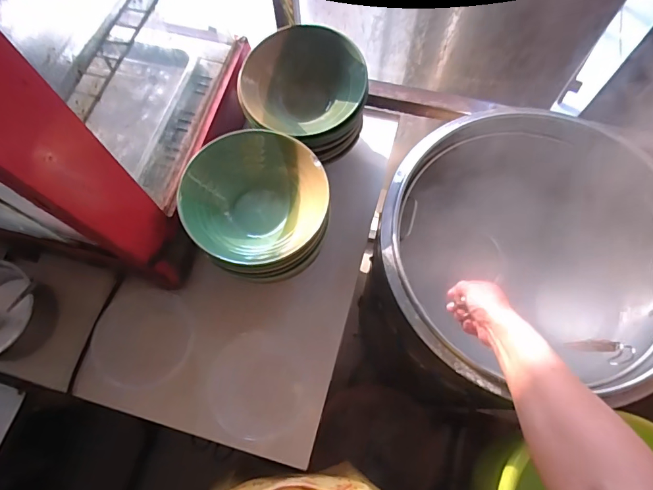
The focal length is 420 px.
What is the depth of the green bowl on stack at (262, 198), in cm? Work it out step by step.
Edge pixels: (176, 198), (329, 198)
Real span ≈ 22.1 cm
Apparent span = 329 - 176 = 153 px
Distance from the camera = focal length * real span / apparent span = 420 * 22.1 / 153 = 60.7 cm
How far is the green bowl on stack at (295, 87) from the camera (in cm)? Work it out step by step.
Edge pixels: (238, 81), (368, 81)
Real span ≈ 20.9 cm
Apparent span = 368 - 238 = 130 px
Distance from the camera = focal length * real span / apparent span = 420 * 20.9 / 130 = 67.5 cm
